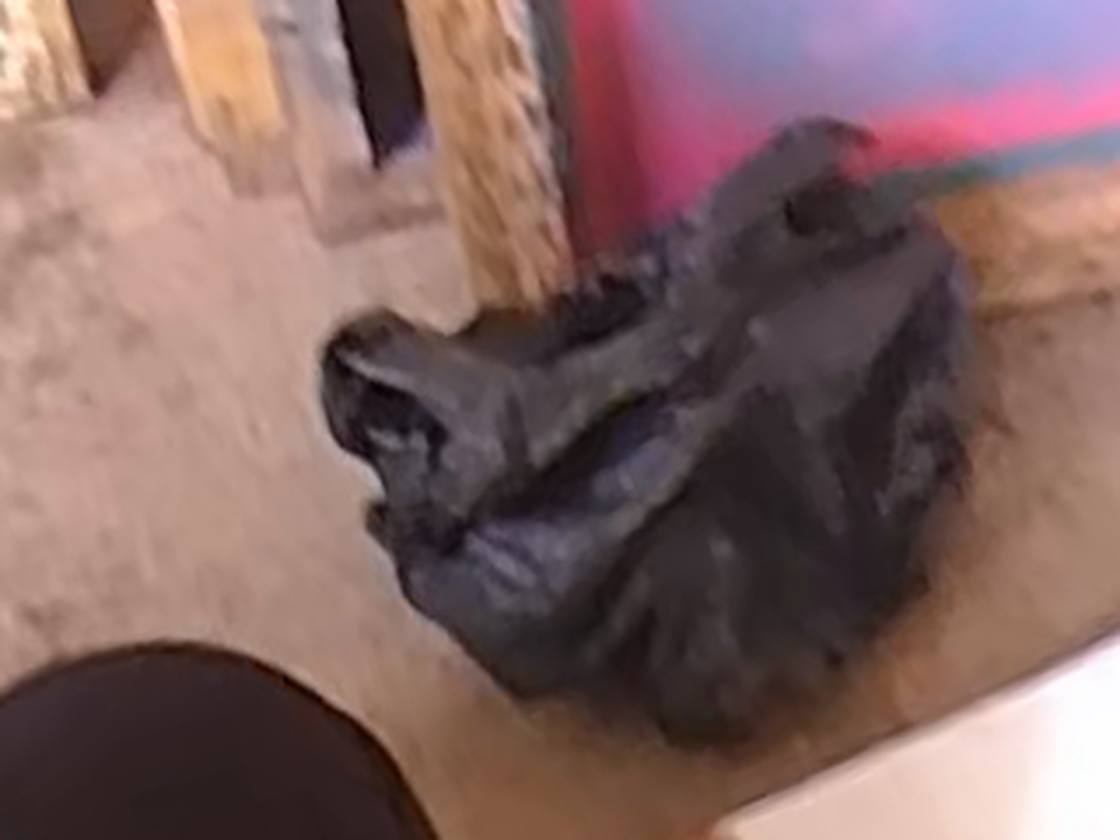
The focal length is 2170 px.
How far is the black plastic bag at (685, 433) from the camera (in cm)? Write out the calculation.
Edges: (372, 537), (965, 278)
Physical size: about 21.0 cm
Size in the image = sqrt((965 - 372)^2 + (537 - 278)^2) = 647 px
Depth = focal length * physical size / size in the image = 2170 * 21.0 / 647 = 70.4 cm
